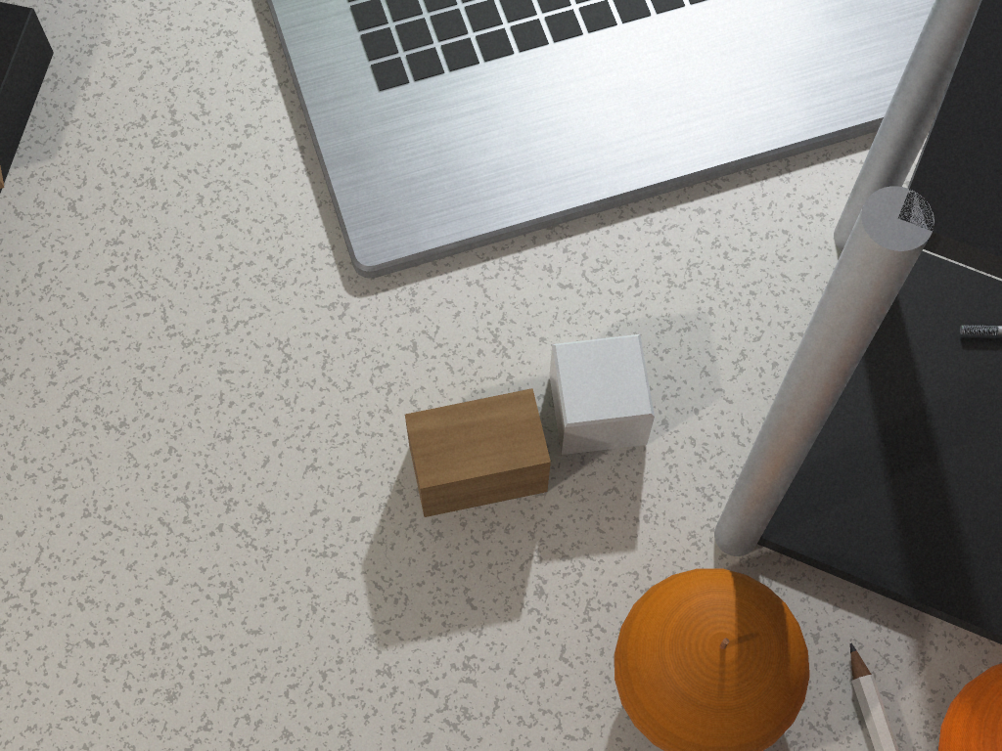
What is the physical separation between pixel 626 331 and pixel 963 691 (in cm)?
23.4

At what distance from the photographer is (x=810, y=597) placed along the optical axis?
2.468 feet

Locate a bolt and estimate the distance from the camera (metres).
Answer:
[980, 330], 0.783 metres

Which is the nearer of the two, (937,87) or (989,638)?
(937,87)

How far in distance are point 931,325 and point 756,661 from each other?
0.216 metres

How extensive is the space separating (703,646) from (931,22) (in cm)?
26.7

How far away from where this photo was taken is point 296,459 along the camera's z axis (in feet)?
2.545

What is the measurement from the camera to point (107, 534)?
76.2 cm

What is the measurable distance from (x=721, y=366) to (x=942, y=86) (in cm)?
18.5

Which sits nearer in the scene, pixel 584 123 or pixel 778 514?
pixel 778 514

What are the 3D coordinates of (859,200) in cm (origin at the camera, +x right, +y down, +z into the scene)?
(17.0, -8.3, 77.2)

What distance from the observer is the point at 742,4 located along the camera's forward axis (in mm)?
857

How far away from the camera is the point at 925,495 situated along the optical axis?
2.491ft

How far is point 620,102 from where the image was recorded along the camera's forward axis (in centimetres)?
83.5

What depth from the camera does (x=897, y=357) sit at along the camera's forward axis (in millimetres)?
785

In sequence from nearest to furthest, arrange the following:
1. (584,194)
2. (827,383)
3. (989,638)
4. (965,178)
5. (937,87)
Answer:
(965,178), (827,383), (937,87), (989,638), (584,194)

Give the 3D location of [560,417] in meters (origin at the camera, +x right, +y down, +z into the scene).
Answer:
(0.028, 0.019, 0.757)

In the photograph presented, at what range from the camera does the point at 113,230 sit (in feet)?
2.690
